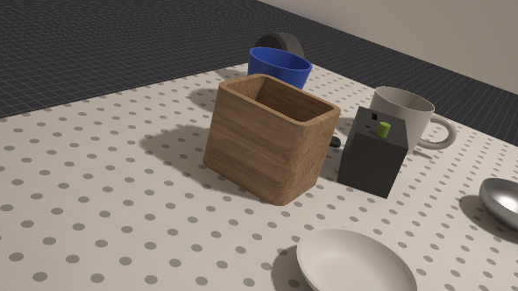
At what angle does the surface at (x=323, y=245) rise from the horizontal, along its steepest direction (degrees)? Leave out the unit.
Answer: 44
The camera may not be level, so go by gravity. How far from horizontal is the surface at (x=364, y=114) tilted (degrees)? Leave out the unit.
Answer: 0
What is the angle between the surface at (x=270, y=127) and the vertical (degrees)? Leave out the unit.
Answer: 0
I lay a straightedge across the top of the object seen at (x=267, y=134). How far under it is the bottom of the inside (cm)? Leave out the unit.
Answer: 7.3
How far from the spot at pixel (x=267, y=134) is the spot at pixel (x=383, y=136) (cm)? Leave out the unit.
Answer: 12.7
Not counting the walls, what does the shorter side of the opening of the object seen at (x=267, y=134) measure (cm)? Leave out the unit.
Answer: 6.7
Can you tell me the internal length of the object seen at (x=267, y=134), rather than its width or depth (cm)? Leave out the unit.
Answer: 8.3
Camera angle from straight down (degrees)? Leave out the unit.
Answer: 64
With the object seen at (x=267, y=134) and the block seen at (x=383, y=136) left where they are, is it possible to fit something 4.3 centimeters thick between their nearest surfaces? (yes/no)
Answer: No
